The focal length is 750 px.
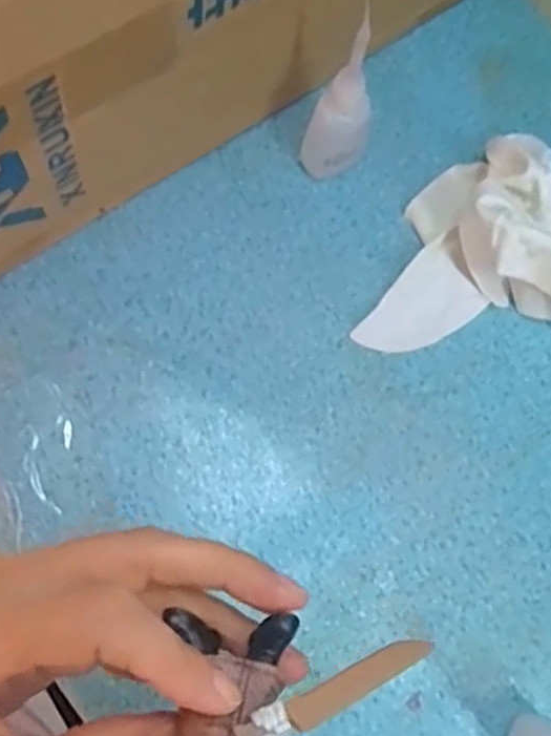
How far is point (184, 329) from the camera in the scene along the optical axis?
361 millimetres

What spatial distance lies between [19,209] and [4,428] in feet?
0.314

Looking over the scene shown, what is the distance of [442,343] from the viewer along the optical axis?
0.367 meters

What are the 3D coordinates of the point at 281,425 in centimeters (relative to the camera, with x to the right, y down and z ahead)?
(0.3, 2.6, 34.7)

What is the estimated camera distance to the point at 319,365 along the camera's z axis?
1.176 feet

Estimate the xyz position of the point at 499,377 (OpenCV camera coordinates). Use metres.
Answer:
(0.111, 0.004, 0.363)

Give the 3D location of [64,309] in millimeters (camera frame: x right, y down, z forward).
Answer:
(-98, -28, 355)

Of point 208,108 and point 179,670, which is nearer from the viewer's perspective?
point 179,670

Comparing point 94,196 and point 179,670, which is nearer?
point 179,670

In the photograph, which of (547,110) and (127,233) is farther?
(547,110)

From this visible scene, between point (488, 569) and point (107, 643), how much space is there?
207 mm

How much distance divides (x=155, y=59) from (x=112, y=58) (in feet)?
0.078

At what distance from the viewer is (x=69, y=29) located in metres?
0.246

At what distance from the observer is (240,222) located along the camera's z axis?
14.89 inches

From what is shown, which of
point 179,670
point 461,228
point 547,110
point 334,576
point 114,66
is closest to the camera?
point 179,670

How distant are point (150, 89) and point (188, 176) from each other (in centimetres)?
7.8

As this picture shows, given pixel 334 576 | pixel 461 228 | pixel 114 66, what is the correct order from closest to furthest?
1. pixel 114 66
2. pixel 334 576
3. pixel 461 228

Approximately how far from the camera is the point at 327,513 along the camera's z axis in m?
0.337

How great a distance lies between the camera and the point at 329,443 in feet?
1.138

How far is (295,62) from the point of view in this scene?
1.188 feet

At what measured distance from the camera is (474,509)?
0.345 meters

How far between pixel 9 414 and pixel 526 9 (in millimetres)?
367

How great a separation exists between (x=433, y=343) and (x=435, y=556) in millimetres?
102
